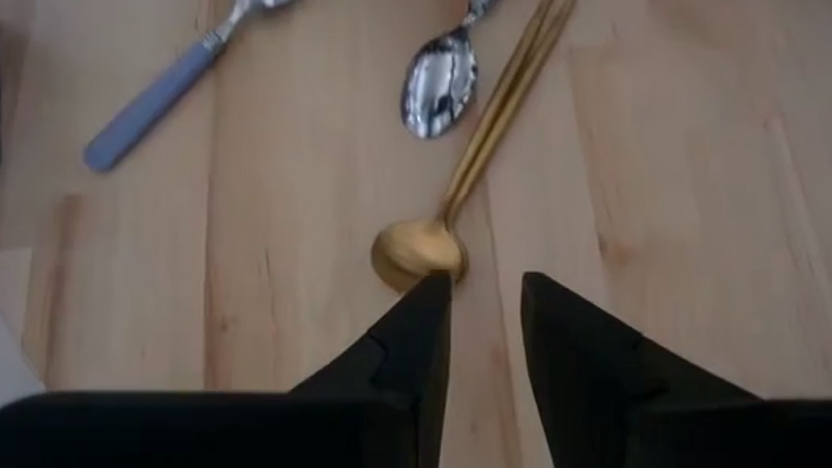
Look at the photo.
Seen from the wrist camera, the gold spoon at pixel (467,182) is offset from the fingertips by 0.001 m to the left.
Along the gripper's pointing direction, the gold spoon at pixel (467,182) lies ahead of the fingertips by 0.132 m.
